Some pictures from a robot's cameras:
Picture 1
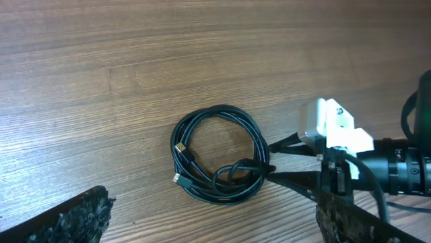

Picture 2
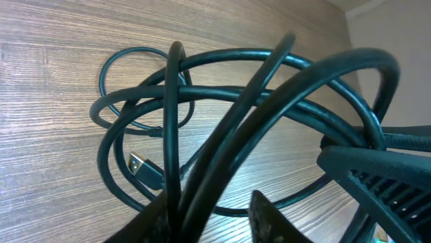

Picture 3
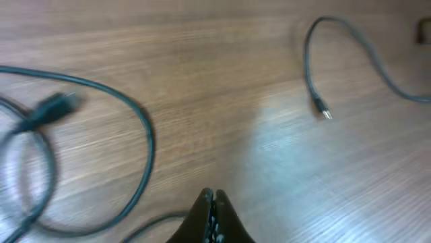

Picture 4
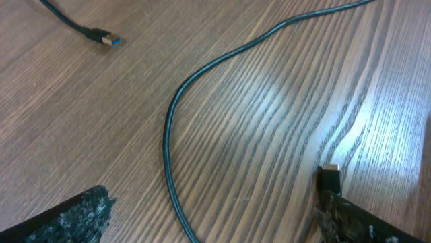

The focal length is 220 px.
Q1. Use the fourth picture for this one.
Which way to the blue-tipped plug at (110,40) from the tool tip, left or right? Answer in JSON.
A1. {"answer": "left"}

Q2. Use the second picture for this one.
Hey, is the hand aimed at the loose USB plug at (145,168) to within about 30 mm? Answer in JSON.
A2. {"answer": false}

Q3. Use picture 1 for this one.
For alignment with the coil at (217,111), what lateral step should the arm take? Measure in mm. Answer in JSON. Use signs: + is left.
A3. {"left_mm": -3}

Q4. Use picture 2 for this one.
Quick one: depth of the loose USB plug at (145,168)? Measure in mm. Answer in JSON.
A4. {"answer_mm": 153}

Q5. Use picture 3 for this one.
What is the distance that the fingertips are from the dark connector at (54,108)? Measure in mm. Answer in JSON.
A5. {"answer_mm": 178}

